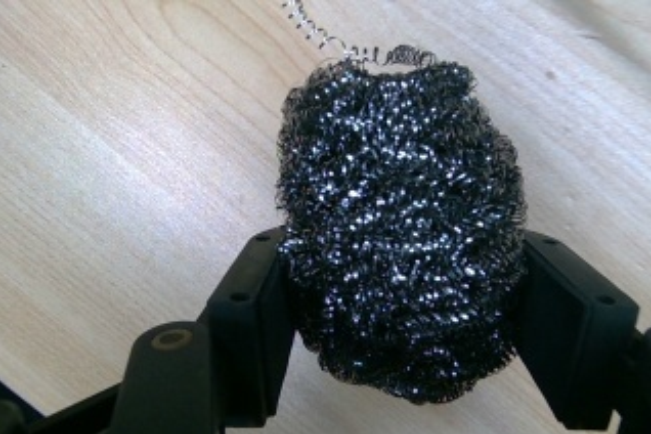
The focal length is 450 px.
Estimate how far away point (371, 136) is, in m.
0.07
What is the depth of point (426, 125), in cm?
6.8
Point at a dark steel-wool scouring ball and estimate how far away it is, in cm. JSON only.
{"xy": [402, 197], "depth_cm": 6.8}
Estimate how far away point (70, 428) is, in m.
0.06
